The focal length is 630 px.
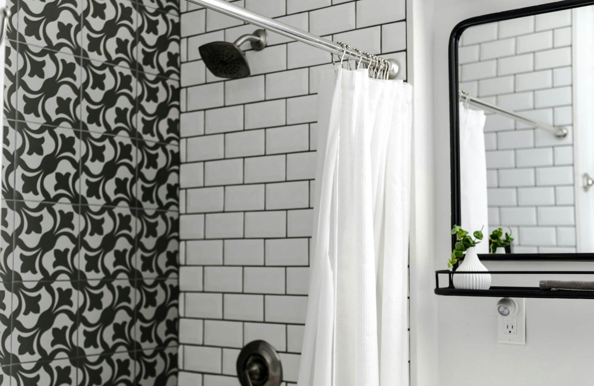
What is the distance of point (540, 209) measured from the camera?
65.9 inches

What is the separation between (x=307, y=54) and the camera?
6.40 ft

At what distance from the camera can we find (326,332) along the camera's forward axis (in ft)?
4.53

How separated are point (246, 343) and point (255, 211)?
424 millimetres

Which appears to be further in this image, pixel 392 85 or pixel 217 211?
pixel 217 211

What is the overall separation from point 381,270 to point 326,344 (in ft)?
0.89

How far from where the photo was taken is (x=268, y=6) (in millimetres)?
2059

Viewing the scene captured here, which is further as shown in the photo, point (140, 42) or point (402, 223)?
point (140, 42)

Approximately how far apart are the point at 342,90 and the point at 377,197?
28cm

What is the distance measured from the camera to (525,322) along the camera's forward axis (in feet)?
5.55

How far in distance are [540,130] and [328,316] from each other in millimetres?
795

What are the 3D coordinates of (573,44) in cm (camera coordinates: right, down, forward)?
(73, -39, 165)

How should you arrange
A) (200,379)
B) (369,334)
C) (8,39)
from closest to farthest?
1. (369,334)
2. (8,39)
3. (200,379)

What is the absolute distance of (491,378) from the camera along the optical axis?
173 cm

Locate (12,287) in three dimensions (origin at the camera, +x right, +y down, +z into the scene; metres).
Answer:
(-0.78, 0.26, 1.71)

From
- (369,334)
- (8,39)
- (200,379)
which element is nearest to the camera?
(369,334)

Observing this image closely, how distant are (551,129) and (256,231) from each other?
93 centimetres

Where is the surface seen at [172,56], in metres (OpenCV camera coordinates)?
(-0.44, -0.49, 2.23)

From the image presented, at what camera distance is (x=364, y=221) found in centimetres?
144

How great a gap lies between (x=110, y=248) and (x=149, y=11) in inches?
32.2

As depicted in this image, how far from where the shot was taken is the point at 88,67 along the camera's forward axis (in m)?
1.95

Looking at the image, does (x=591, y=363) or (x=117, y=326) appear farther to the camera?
(x=117, y=326)

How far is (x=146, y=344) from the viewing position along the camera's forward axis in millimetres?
2084
